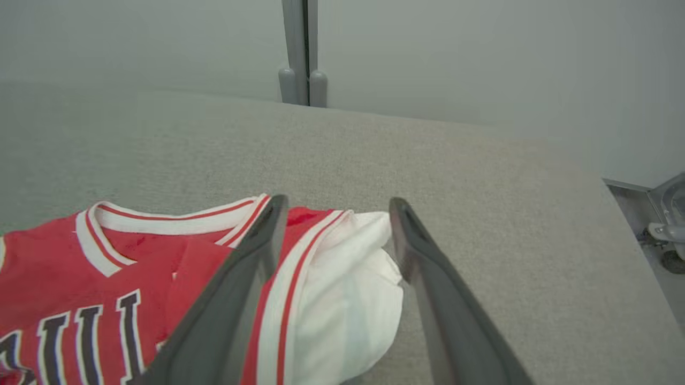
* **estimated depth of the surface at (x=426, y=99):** 58.9 centimeters
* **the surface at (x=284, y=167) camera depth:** 26.8 centimeters
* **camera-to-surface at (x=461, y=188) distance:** 27.1 centimeters
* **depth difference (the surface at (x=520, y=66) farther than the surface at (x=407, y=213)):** 39.7 centimeters
